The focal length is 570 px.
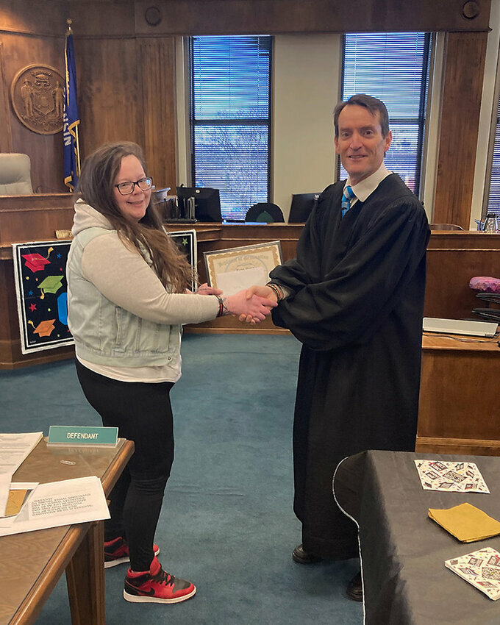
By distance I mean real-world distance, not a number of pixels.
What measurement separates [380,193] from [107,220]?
84 centimetres

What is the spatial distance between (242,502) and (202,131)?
5.46 m

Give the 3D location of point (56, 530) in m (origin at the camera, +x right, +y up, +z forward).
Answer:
(-0.36, -0.40, 1.05)

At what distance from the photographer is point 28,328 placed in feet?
13.8

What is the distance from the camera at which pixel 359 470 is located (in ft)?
5.05

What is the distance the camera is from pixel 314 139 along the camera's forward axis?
6797 mm

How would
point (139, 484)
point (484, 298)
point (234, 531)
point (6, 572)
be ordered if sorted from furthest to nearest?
point (484, 298)
point (234, 531)
point (139, 484)
point (6, 572)

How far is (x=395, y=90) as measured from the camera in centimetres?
679

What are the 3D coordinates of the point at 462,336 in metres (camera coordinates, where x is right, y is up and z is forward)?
(1.07, -0.12, 2.88)

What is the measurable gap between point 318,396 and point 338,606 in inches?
28.1

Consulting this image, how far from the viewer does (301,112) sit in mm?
6754

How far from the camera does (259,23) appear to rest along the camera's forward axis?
6258 mm

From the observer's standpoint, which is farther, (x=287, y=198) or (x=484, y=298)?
(x=287, y=198)

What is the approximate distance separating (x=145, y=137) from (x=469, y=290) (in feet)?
13.5

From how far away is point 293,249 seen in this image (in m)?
5.33

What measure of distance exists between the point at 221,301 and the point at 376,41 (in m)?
5.94

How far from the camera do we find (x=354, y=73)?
6707 millimetres

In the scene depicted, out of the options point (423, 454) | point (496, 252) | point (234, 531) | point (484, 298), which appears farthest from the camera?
point (496, 252)

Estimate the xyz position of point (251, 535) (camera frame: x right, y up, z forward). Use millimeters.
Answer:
(4, -908, 2314)

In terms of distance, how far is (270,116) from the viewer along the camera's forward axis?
6.86 metres

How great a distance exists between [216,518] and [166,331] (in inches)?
44.1

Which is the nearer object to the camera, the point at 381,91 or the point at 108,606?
the point at 108,606

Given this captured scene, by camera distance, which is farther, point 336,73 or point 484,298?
point 336,73
